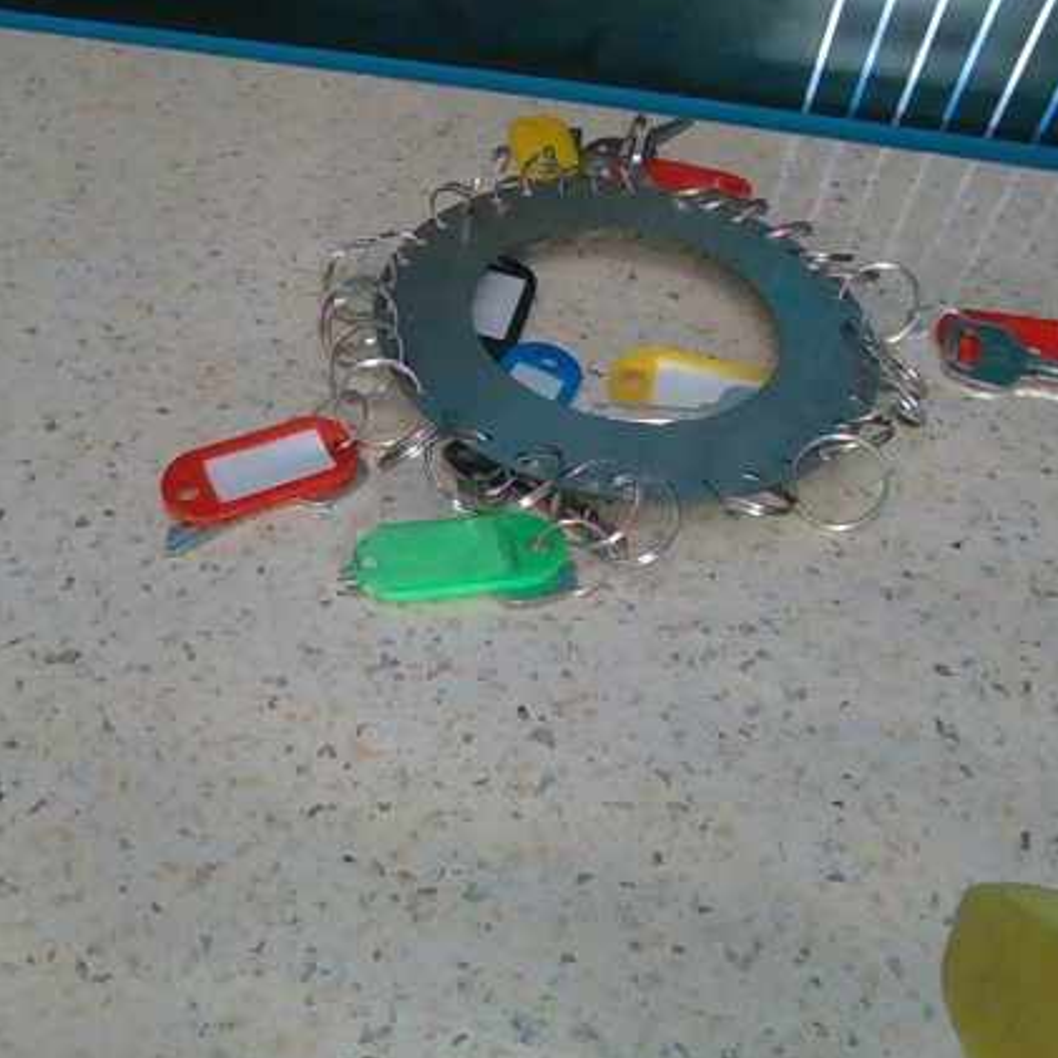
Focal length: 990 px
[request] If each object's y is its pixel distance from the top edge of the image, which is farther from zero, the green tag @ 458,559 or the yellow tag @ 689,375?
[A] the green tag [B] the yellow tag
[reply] [A]
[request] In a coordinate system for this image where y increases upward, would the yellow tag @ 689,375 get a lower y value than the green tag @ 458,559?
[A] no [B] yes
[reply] [A]
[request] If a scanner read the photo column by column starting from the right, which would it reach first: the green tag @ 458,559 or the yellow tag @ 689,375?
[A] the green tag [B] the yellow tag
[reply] [B]
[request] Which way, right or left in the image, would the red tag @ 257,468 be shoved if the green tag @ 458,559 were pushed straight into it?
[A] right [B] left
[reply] [B]
